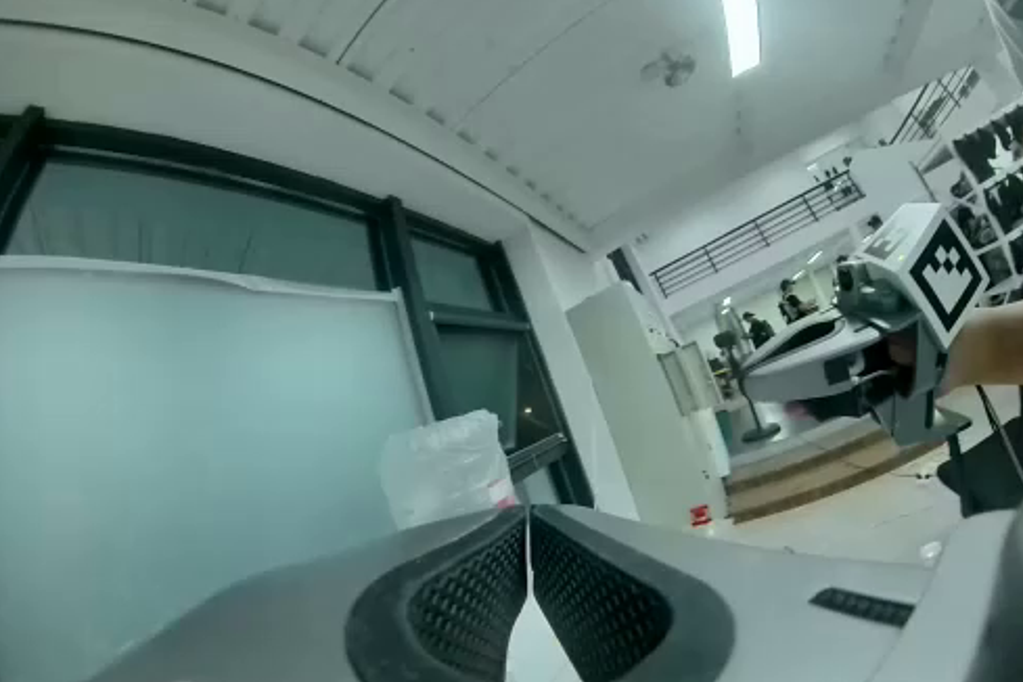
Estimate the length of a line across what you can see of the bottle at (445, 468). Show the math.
True size ≈ 26.5 cm
Opposite edges: (380, 484), (505, 455)
Size in pixels = √((505 - 380)² + (484 - 455)²) = 128 px
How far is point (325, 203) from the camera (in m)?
1.238
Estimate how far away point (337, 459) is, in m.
0.897
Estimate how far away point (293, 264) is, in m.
1.055
